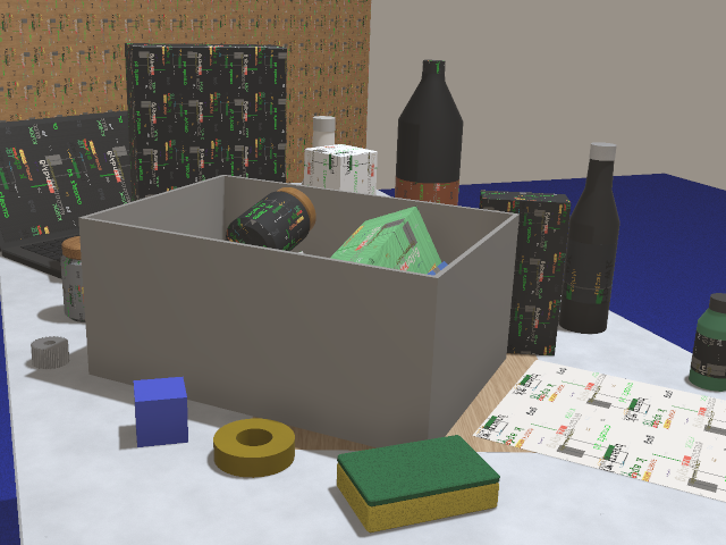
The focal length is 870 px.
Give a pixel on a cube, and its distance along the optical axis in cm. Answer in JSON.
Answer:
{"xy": [160, 411], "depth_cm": 77.5}

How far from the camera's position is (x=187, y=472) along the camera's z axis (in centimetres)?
74.2

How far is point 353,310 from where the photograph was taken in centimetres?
76.6

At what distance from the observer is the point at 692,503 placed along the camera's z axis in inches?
28.48

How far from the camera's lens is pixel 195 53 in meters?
1.11

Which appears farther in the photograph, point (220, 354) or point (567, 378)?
point (567, 378)

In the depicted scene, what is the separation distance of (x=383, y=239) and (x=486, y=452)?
9.25 inches

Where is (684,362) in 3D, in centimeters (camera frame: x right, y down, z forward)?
(37.1, 10.4, 100.8)

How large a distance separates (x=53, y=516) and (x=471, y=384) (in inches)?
16.09

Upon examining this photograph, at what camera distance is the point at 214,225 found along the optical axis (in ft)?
3.57

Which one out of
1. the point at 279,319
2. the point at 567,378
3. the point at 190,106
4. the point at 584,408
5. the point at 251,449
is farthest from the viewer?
the point at 190,106

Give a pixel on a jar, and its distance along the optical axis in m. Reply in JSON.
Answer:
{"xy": [275, 220], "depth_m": 0.932}

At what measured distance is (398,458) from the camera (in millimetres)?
719

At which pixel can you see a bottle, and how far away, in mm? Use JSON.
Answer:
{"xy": [591, 248], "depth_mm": 1052}

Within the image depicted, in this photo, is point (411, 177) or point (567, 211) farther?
point (411, 177)

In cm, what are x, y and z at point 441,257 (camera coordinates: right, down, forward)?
(9.0, -1.7, 99.6)

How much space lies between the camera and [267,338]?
813 mm

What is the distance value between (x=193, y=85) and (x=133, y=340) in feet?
1.29

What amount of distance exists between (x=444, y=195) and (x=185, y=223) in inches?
13.83

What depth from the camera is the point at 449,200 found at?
118.0cm
